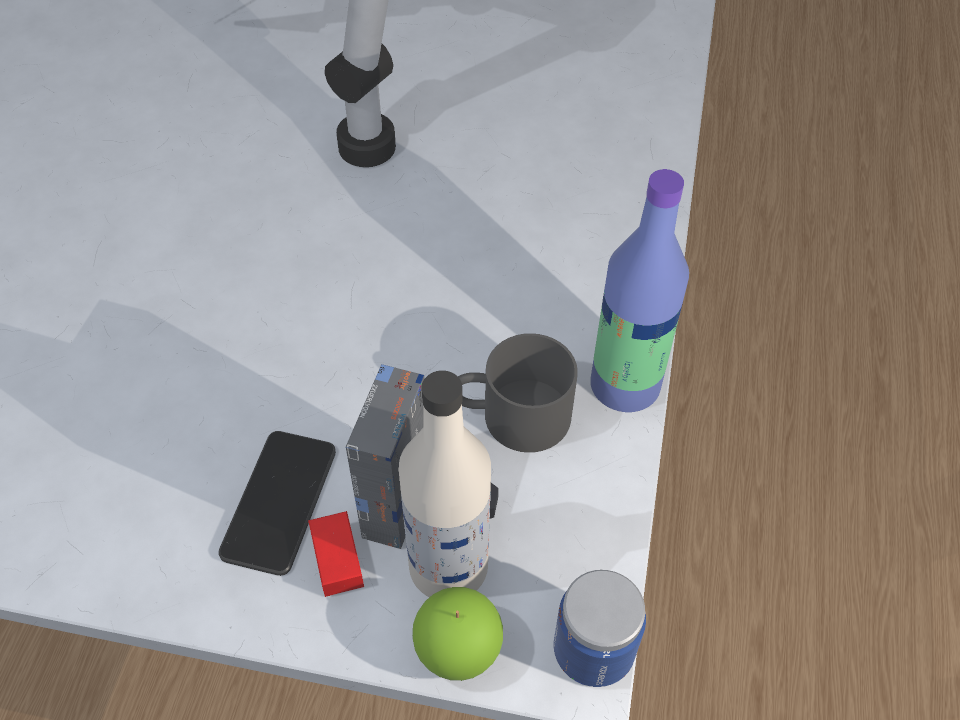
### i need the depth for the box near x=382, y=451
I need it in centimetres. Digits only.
91.6

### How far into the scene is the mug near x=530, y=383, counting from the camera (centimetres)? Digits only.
116.3

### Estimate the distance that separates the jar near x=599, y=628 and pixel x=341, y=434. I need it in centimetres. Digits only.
36.1

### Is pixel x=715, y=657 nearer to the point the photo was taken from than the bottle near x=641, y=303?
No

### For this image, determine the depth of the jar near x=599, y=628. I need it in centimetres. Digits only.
90.5

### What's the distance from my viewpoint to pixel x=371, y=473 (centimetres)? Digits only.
94.4

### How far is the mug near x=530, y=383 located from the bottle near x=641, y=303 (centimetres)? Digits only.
20.3

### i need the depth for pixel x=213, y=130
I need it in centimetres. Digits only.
139.6

